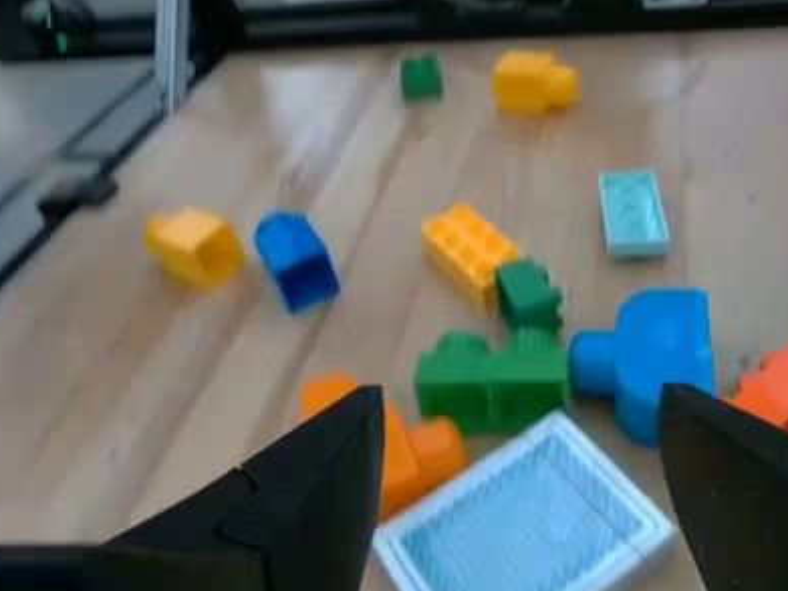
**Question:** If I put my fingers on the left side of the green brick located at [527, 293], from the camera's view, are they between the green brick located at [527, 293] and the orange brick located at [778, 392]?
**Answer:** no

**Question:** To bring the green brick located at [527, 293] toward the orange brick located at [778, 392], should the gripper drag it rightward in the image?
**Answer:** yes

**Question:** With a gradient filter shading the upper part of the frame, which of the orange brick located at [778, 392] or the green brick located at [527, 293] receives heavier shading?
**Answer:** the green brick

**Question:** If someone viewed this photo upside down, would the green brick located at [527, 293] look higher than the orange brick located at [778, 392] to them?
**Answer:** no

